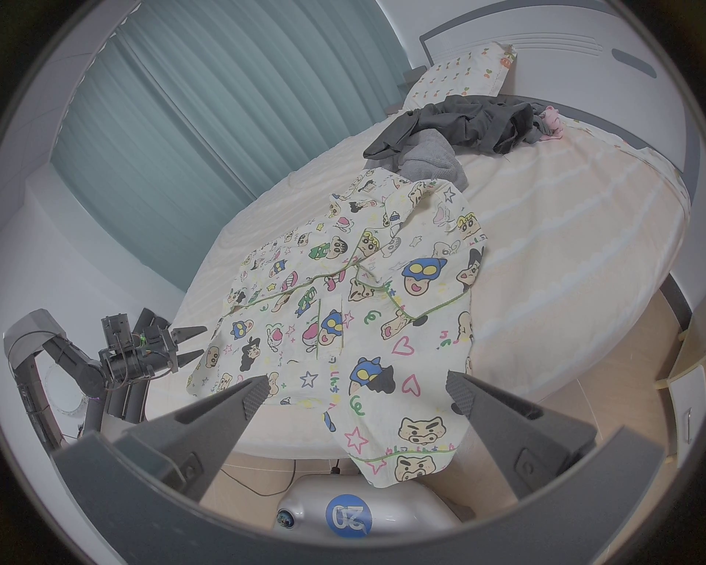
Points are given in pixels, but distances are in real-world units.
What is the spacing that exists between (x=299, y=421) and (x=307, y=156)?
5.555ft

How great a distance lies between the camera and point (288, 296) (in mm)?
348

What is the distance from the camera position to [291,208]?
26.33 inches

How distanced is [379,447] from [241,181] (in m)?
1.85

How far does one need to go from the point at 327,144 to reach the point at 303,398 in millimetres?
1680

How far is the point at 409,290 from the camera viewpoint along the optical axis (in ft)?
0.70

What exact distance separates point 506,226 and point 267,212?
2.947ft

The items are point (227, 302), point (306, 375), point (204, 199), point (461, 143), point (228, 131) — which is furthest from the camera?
point (204, 199)

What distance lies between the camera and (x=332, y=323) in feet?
0.87

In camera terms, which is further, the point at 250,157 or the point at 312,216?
the point at 250,157

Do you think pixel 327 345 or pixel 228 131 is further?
pixel 228 131

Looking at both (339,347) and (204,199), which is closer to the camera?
(339,347)

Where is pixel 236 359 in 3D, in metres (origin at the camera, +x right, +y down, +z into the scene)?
(-0.222, 0.148, 0.316)

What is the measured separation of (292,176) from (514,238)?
4.027ft

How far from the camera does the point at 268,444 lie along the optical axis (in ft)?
0.69

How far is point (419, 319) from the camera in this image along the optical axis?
208mm

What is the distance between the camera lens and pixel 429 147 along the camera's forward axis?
305mm

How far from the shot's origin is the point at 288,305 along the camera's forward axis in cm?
33.7

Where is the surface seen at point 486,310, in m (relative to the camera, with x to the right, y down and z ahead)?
(0.145, 0.030, 0.177)

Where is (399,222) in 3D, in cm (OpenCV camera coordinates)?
(8.1, -10.4, 31.4)

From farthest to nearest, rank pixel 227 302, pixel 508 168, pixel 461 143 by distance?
pixel 227 302 > pixel 461 143 > pixel 508 168

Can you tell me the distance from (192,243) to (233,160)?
983 mm

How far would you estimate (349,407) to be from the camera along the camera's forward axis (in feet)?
0.62
